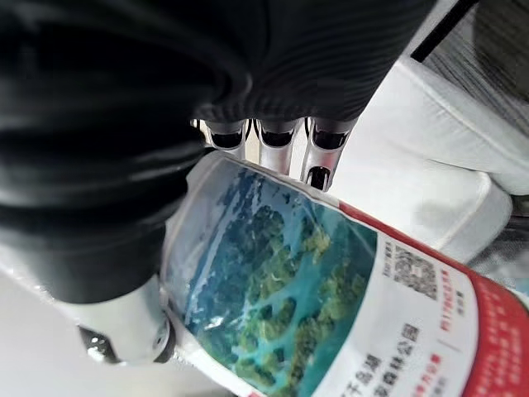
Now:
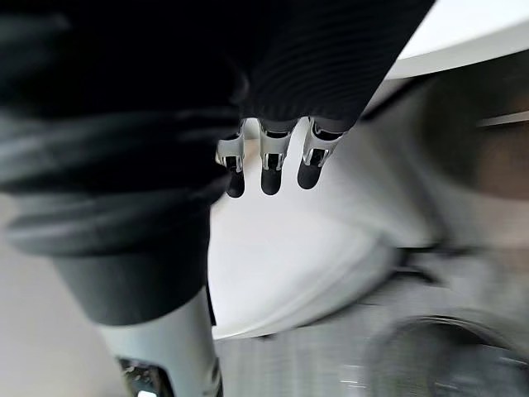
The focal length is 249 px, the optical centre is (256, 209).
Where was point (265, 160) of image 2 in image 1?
moved
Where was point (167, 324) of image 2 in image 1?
on the gripper
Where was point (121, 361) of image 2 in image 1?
on the gripper
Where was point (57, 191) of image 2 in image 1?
on the gripper
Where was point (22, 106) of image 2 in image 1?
on the gripper
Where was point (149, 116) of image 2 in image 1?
on the gripper
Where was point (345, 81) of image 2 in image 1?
on the gripper
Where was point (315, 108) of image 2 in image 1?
on the gripper
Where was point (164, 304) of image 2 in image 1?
on the gripper
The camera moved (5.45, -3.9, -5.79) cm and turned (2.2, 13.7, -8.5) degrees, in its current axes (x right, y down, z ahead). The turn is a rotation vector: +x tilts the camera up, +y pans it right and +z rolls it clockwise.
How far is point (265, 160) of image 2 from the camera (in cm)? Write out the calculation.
Same point in image 1: it moved, so can't triangulate
Depth ~ 15.6 cm
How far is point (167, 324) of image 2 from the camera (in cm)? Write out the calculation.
Same point in image 1: it moves with the camera, so can't triangulate
Depth ~ 6.6 cm
